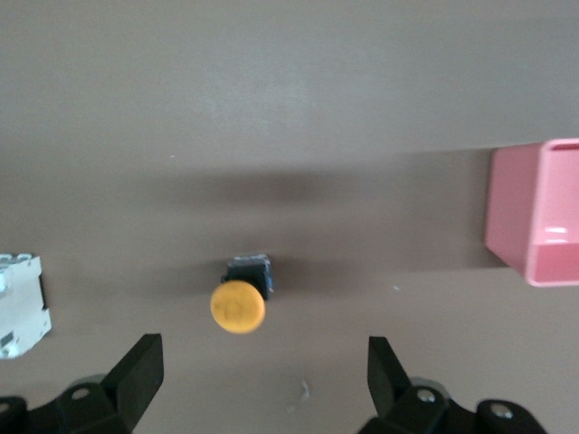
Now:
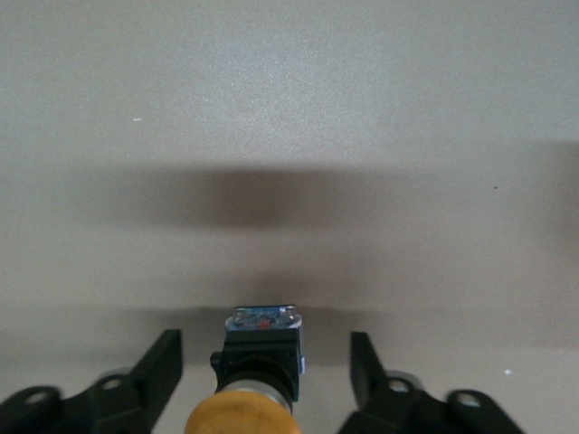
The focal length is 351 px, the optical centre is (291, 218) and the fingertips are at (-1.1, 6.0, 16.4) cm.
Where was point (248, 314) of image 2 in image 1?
[240, 259]
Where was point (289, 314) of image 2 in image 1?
[263, 258]
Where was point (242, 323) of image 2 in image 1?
[237, 264]
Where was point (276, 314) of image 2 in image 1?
[256, 258]
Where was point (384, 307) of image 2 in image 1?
[318, 254]
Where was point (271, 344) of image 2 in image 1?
[252, 269]
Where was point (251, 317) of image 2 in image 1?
[241, 261]
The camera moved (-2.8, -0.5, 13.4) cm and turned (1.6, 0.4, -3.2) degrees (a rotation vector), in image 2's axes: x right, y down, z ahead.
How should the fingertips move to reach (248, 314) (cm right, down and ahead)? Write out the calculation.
Same point in image 1: (240, 259)
Lens distortion: small
With the camera's turn undone = (240, 259) rotated by (-1.6, -0.4, 3.2) degrees = (235, 266)
Parallax in y = 266 - 314 = -48 px
Pixels from centre = 266 - 218 = 48 px
Depth = (focal length · move down - pixels from centre · move ahead) / parallax = (351 · (-0.5) - 48 · 13.4) / (-48) = (-175.5 - 643.2) / (-48) = -818.7 / (-48) = 17.1 cm
Right of the camera = (x - centre x) · depth / focal length = (248 - 291) · 17.1 / 351 = -2.1 cm
Down from the camera = (y - centre y) · depth / focal length = (314 - 218) · 17.1 / 351 = 4.7 cm
From the fingertips = (right, down, depth) - fingertips = (-2.1, 4.7, 17.1) - (-1.1, 6.0, 16.4) = (-1.0, -1.3, 0.7) cm
Would closing now pinch that exact spot? maybe
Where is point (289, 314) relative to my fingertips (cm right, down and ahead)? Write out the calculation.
Same point in image 1: (263, 258)
Lens distortion: small
With the camera's turn undone = (263, 258) rotated by (-1.6, -0.4, 3.2) degrees = (258, 266)
Parallax in y = 266 - 314 = -48 px
Pixels from centre = 266 - 218 = 48 px
Depth = (focal length · move down - pixels from centre · move ahead) / parallax = (351 · (-0.5) - 48 · 13.4) / (-48) = (-175.5 - 643.2) / (-48) = -818.7 / (-48) = 17.1 cm
Right of the camera = (x - centre x) · depth / focal length = (289 - 291) · 17.1 / 351 = -0.1 cm
Down from the camera = (y - centre y) · depth / focal length = (314 - 218) · 17.1 / 351 = 4.7 cm
From the fingertips = (right, down, depth) - fingertips = (-0.1, 4.7, 17.1) - (-1.1, 6.0, 16.4) = (1.0, -1.3, 0.7) cm
Would closing now pinch that exact spot? maybe
